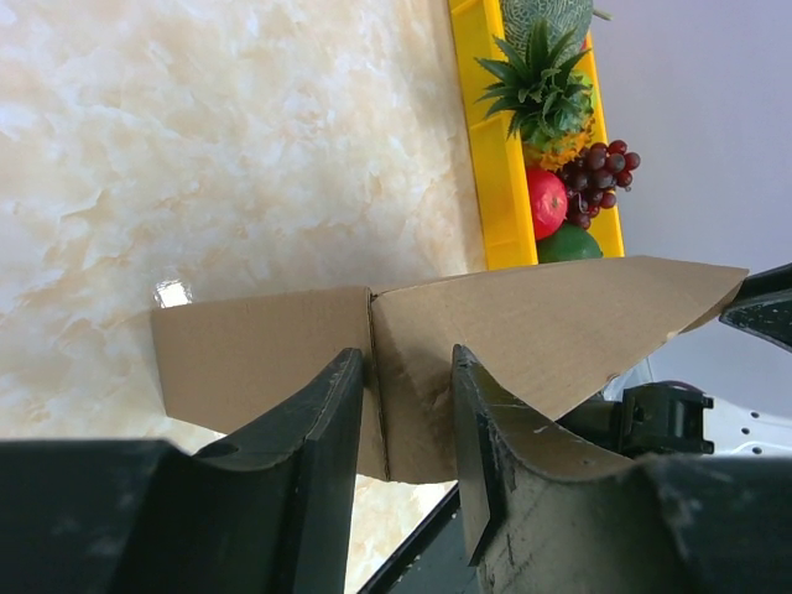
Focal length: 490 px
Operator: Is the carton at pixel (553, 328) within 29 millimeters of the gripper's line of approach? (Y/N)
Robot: N
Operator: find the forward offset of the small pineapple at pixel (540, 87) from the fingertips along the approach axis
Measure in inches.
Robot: about 12.6 inches
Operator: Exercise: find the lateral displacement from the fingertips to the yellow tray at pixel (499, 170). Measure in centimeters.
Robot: right 9.3 centimeters
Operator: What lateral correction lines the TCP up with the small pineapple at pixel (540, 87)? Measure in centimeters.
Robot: right 11.3 centimeters
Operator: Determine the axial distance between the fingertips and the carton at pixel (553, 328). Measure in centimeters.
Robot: about 3.1 centimeters
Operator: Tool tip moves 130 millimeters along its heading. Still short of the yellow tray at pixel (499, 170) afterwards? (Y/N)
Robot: Y
